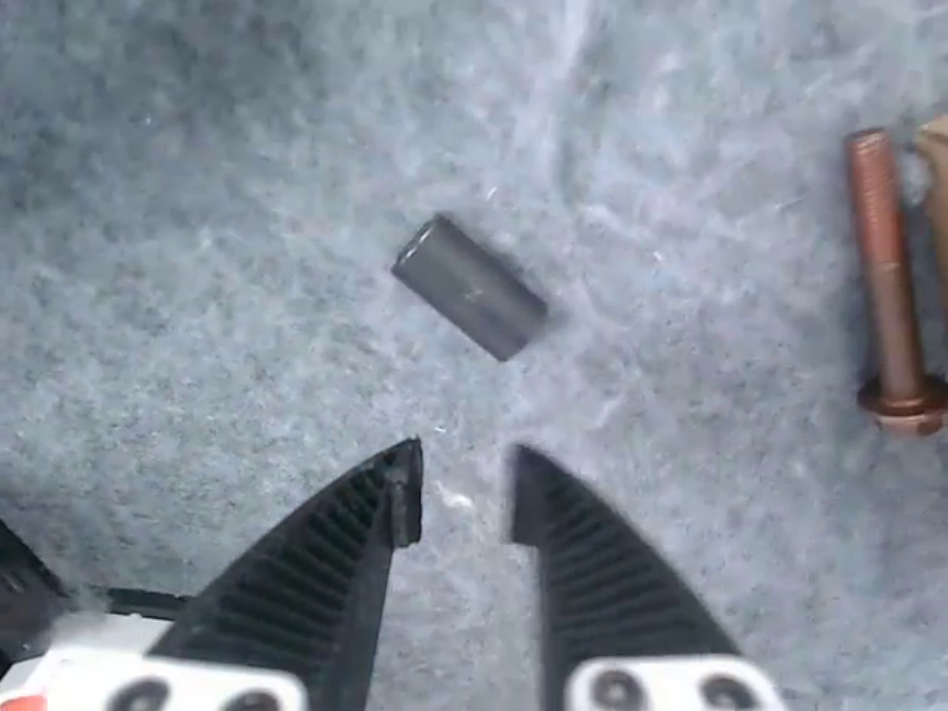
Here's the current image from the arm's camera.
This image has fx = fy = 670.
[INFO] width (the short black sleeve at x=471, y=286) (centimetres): 2.2
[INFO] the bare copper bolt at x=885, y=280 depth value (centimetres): 16.0
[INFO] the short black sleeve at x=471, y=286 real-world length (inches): 1.6
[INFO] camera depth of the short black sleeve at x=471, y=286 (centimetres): 16.8
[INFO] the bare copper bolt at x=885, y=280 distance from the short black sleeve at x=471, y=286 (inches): 3.9
